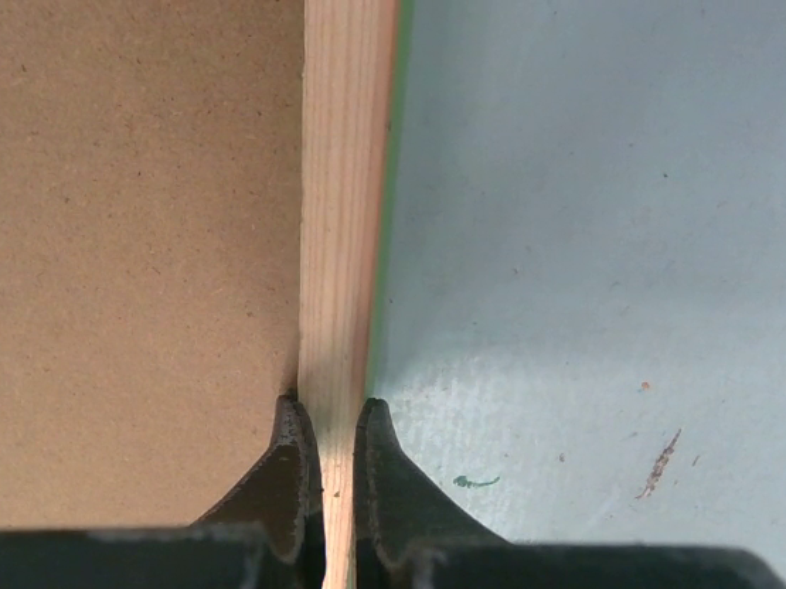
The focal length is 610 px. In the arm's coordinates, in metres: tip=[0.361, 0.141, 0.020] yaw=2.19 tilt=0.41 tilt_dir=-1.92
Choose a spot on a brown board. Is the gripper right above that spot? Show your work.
Brown board: pixel (21, 159)
Going straight down, the gripper lands at: (346, 384)
Gap right in the image: about -0.080 m
Gap up in the image: about 0.053 m
Image right, in the arm's axes = (cos(yaw), sin(yaw)) = (cos(2.19), sin(2.19)) = (-0.580, 0.814)
Image up, in the arm's axes = (-sin(yaw), cos(yaw)) = (-0.814, -0.580)
Move = gap right * image right + gap up * image up = -0.080 * (-0.580, 0.814) + 0.053 * (-0.814, -0.580) = (0.003, -0.096) m
Goal = tip + move = (0.361, 0.141) + (0.003, -0.096) = (0.364, 0.045) m
Distance to move = sqrt(0.003^2 + (-0.096)^2) = 0.096 m
Lined up (within 0.02 m)? 0.096 >= 0.02, so no
